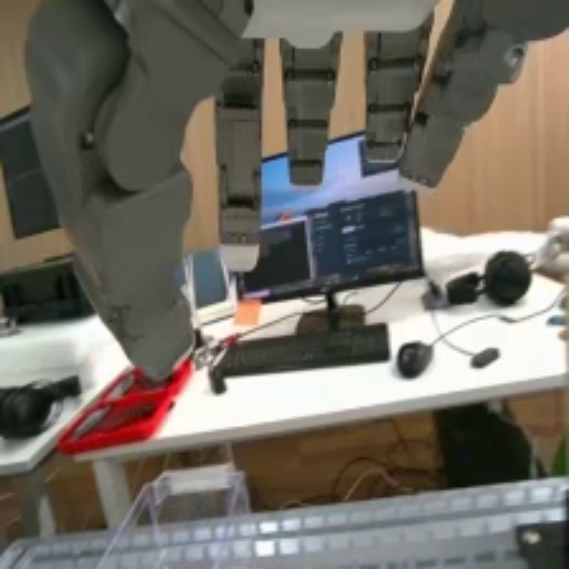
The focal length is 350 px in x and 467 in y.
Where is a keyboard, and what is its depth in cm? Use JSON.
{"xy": [359, 344], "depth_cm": 83.4}
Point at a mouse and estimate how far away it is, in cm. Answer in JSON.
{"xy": [412, 359], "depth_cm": 69.4}
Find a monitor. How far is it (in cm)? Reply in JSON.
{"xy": [359, 227], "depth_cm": 96.1}
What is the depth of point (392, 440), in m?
1.81
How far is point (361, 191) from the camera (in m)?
0.95
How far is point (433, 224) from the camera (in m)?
2.40
